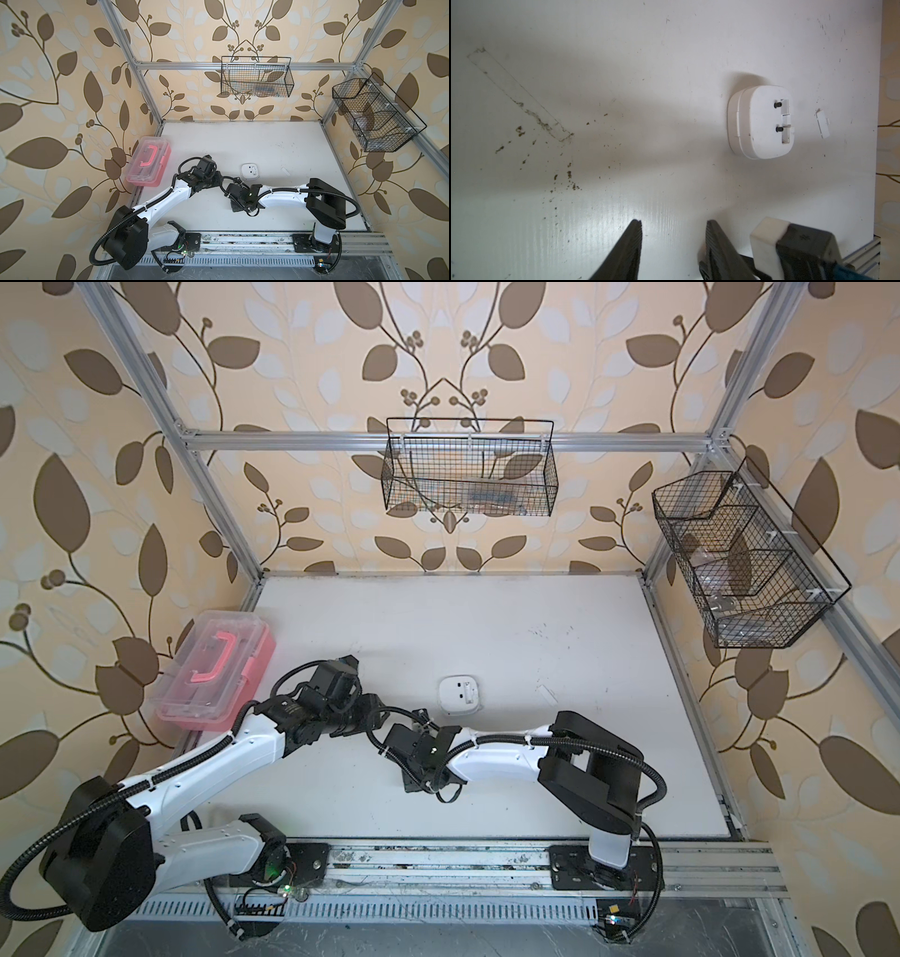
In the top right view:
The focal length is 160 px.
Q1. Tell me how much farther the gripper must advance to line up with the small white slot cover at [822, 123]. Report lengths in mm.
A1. 238

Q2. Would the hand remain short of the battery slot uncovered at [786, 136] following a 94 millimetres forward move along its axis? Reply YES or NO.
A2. YES

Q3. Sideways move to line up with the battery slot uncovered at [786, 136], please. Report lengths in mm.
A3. right by 154

